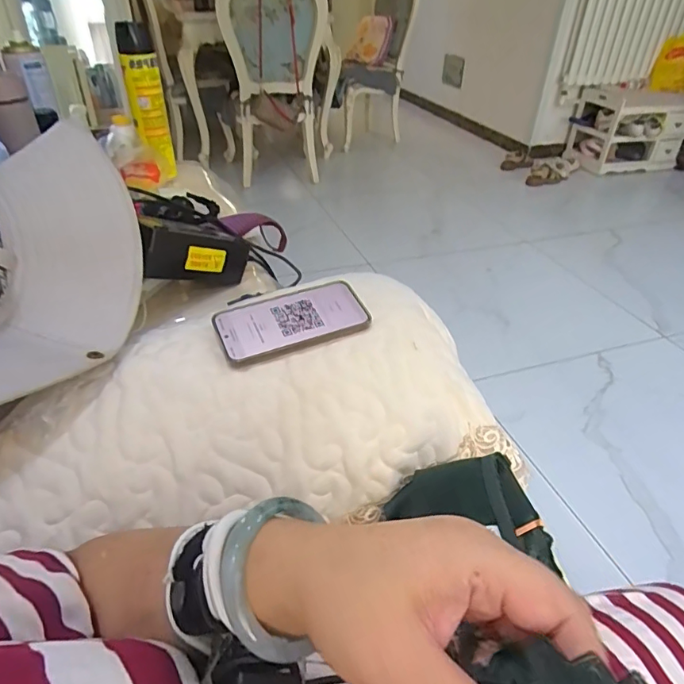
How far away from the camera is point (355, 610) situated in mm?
197

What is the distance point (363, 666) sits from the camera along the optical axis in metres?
0.189

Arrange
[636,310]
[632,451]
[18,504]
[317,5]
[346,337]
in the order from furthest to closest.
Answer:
1. [317,5]
2. [636,310]
3. [632,451]
4. [346,337]
5. [18,504]

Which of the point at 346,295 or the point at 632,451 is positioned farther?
the point at 632,451

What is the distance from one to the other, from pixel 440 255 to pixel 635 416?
3.295 ft

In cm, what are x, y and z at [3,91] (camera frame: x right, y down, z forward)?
(-48.2, -35.7, 70.6)

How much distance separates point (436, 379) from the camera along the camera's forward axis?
19.95 inches

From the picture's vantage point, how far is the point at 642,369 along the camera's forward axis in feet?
5.306

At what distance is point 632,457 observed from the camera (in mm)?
1312

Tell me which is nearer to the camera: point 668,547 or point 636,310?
point 668,547

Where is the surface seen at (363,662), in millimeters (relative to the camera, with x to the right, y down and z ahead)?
(8, 123, 189)

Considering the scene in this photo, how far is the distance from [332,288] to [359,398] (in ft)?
0.425

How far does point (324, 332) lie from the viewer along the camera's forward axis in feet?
1.629

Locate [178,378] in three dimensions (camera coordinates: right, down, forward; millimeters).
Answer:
(-153, 35, 464)

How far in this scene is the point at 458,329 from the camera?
64.94 inches

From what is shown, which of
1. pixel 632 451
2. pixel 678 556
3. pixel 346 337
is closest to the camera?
pixel 346 337

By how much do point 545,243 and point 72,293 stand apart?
7.170ft

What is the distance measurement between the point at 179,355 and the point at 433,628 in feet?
1.177

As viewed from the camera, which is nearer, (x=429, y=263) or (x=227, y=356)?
(x=227, y=356)

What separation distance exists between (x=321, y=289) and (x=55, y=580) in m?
0.349

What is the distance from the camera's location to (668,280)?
7.030 feet

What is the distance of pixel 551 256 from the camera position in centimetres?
217.9

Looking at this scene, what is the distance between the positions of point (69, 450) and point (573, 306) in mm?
1866
